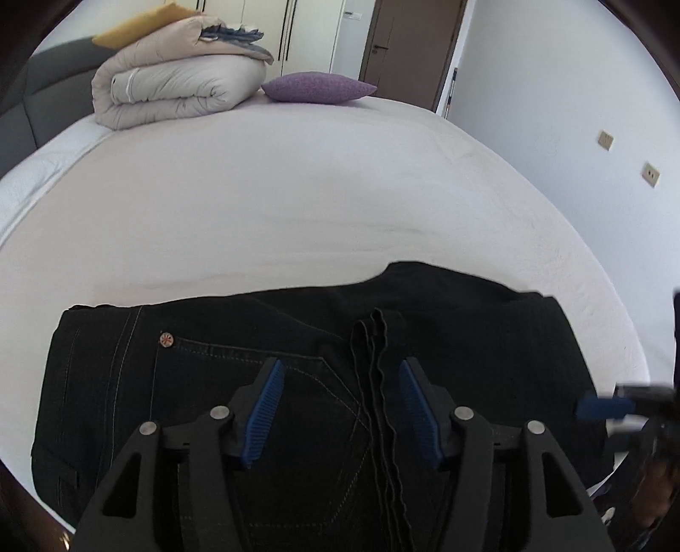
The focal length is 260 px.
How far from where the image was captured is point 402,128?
0.628 meters

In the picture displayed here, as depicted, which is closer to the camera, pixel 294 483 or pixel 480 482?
pixel 480 482

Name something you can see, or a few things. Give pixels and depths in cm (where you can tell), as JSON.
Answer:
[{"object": "small red-patterned rivet", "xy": [166, 339], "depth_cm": 14.9}, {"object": "white bed", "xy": [298, 191], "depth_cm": 32.8}, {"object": "purple cushion", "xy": [319, 87], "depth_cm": 72.1}, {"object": "rolled beige quilt", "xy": [179, 85]}, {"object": "folded black denim pants", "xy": [213, 382], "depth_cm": 13.9}]

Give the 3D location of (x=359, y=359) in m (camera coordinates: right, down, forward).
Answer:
(0.015, 0.042, 0.166)

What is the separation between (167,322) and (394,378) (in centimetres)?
16.1

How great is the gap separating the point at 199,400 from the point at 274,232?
0.190m

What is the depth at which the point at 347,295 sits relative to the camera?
201 mm

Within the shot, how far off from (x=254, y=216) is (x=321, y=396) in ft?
0.728

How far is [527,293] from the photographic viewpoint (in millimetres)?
245

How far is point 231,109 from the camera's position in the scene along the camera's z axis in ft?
2.098

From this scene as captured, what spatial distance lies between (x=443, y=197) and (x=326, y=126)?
360mm

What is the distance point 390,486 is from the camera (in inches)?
4.58

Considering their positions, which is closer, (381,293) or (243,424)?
(243,424)

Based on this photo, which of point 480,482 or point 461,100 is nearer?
point 480,482

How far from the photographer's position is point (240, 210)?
28.8 centimetres

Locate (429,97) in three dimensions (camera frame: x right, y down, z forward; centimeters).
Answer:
(113.2, -241.0, 233.9)

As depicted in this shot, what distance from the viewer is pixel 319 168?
0.380 meters

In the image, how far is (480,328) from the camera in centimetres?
19.2
